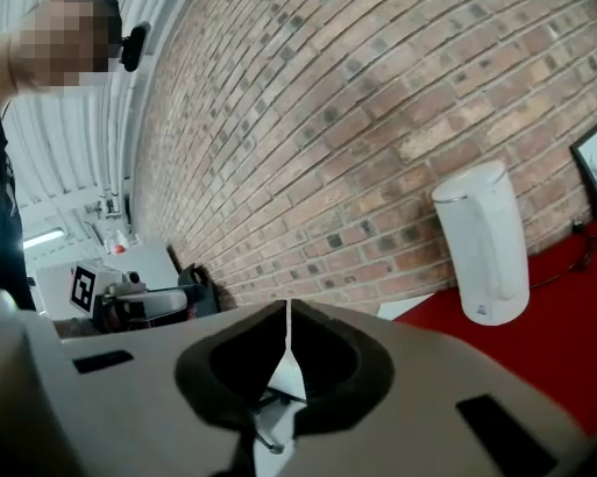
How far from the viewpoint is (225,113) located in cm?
51.9

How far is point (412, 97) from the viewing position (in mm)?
263

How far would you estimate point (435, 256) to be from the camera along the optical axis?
0.371m

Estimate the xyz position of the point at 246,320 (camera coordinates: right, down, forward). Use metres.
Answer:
(-0.027, 0.044, 0.088)

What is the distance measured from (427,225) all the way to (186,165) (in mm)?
1036

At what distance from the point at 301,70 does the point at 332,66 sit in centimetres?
8.6

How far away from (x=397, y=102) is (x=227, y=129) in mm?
557

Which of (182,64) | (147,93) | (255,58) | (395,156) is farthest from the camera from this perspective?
(147,93)

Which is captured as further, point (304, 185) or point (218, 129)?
point (218, 129)

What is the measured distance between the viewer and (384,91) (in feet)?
0.933

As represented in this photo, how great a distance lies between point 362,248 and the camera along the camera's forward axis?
465mm

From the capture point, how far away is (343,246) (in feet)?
1.613

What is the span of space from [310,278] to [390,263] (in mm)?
269

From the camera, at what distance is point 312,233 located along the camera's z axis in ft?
1.734

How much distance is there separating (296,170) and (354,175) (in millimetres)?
166

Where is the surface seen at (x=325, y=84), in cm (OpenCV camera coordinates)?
(7.3, -37.4, 33.5)

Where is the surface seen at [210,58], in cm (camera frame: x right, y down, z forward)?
(-35.4, -72.5, 44.5)

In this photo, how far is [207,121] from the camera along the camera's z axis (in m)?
0.579

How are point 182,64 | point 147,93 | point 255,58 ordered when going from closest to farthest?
point 255,58 → point 182,64 → point 147,93

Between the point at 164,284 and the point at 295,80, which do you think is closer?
the point at 295,80

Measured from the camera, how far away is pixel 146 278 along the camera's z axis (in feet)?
3.434

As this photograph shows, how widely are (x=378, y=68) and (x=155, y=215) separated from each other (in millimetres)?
1901

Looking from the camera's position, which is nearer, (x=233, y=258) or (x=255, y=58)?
(x=255, y=58)
